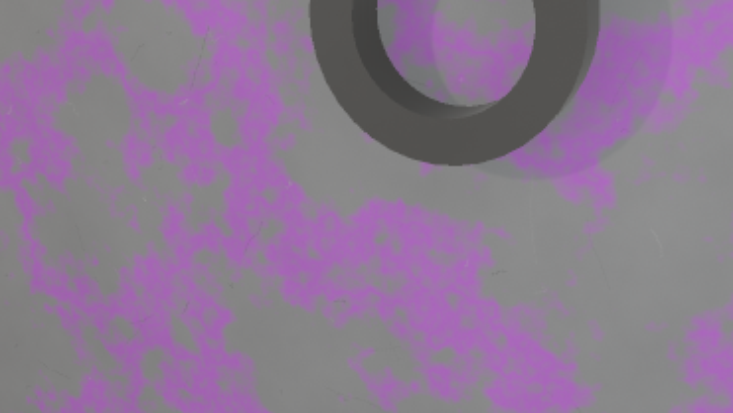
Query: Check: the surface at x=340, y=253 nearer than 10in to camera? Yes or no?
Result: no
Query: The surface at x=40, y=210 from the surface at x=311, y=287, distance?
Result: about 6.9in
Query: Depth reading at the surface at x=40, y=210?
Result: about 18.9in
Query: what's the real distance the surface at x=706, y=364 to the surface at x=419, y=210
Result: about 5.5in
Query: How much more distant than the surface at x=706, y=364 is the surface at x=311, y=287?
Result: about 3.0in
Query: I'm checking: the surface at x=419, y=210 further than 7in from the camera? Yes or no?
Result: yes
